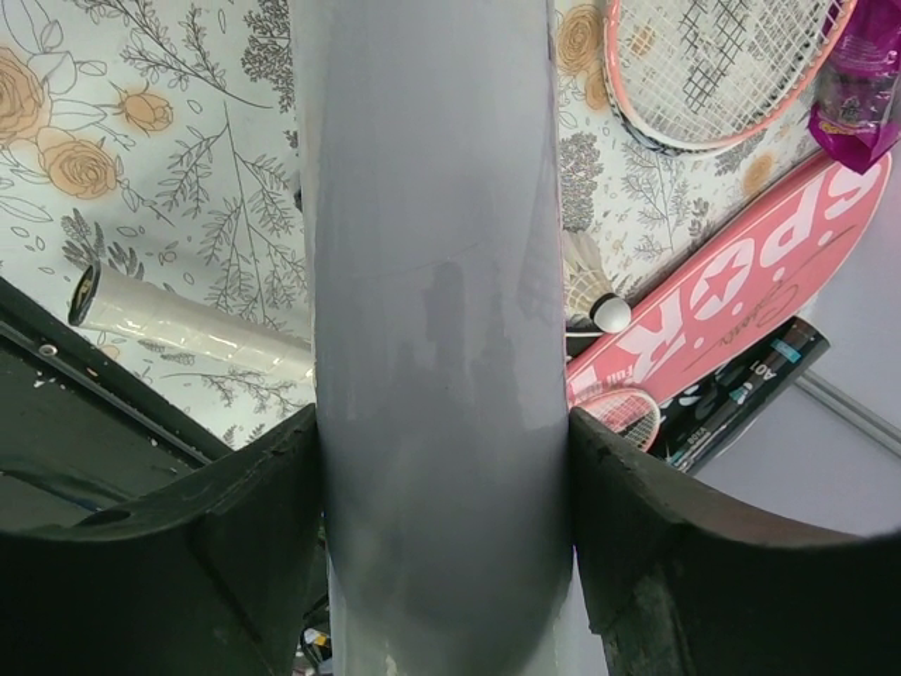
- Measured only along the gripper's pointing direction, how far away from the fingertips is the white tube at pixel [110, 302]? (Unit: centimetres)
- 8.5 centimetres
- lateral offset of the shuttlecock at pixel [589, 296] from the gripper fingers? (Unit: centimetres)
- right: 10.3 centimetres
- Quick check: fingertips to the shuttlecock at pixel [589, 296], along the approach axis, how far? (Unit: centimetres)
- 21.2 centimetres
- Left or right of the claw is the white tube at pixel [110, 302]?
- left
